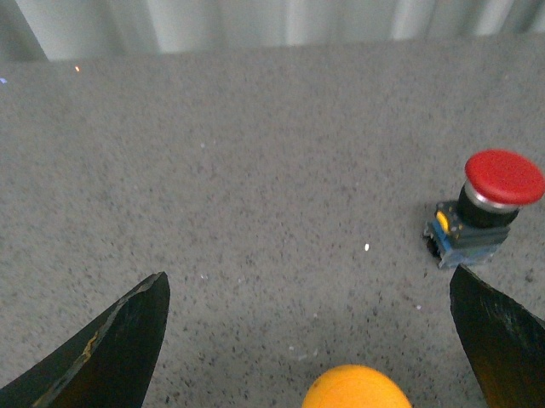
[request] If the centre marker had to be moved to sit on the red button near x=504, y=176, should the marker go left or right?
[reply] right
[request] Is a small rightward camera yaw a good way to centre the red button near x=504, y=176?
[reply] yes
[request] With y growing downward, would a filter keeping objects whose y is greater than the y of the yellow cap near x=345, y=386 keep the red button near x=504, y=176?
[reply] no
